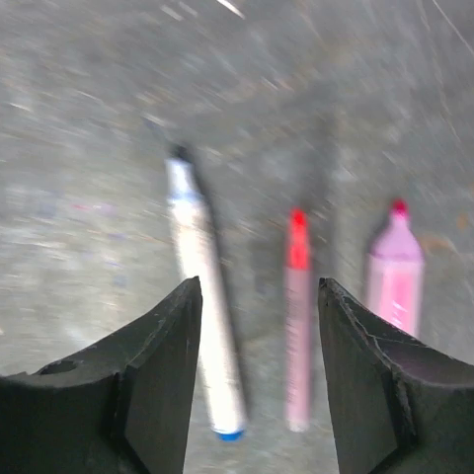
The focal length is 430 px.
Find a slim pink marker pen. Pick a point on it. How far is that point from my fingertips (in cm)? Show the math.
Where the fingertips would meet: pixel (259, 286), depth ≈ 15.0 cm
Slim pink marker pen: pixel (396, 257), depth ≈ 18.5 cm
Forward = object depth - fingertip depth = 18.5 - 15.0 = 3.5 cm
Right of the fingertips ≈ 5.9 cm
Down from the fingertips ≈ -0.9 cm
Total distance = √(forward² + right² + down²) = √(3.5² + 5.9² + (-0.9)²) = 6.9 cm
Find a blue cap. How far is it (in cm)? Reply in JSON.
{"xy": [227, 436], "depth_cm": 20.2}
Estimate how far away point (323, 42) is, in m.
0.182
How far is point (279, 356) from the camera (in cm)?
20.7
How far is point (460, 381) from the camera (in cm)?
6.3
